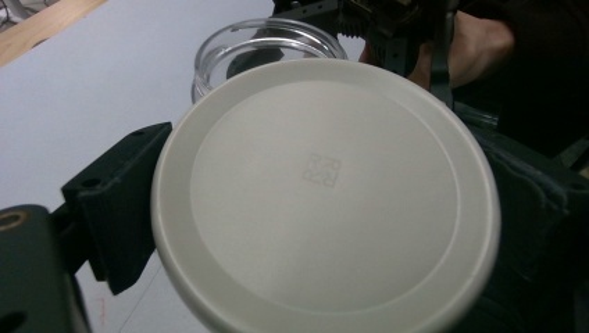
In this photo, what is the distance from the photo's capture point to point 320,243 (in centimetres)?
6.6

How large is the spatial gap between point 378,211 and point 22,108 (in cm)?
39.4

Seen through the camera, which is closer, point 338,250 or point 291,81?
point 338,250

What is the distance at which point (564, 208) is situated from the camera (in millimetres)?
60

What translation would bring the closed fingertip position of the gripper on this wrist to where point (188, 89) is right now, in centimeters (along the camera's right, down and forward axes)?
(-12.5, -8.3, 23.2)

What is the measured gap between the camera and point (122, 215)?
0.068 metres

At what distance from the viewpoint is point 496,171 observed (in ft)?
0.249

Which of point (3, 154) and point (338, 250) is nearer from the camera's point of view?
point (338, 250)

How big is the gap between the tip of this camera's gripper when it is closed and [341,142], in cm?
3.1

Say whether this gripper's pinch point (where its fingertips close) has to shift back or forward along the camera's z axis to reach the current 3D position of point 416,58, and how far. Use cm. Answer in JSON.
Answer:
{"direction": "forward", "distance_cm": 6.0}

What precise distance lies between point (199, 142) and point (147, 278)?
18.5 cm

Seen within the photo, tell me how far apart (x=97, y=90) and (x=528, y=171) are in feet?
1.275

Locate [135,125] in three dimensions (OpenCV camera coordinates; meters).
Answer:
(-0.161, -0.042, 0.304)

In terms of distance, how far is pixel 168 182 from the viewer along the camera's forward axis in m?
0.073

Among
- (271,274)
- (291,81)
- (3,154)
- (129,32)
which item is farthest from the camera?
(129,32)

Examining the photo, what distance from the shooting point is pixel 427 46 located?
0.540 feet

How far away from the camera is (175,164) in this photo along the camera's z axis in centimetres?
7.5

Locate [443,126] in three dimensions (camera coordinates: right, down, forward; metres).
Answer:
(0.039, -0.010, 0.079)

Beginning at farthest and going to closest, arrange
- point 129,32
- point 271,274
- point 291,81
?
point 129,32 → point 291,81 → point 271,274

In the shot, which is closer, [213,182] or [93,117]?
[213,182]

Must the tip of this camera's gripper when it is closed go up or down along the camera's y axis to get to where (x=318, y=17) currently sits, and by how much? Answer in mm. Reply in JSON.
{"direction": "up", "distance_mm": 88}

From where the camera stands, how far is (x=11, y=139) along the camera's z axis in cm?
28.8

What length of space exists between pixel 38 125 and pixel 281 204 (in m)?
0.345

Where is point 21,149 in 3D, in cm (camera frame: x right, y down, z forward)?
(-25.6, -1.7, 28.1)

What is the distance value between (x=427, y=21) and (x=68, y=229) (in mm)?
176

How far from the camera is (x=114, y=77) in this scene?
1.139 ft
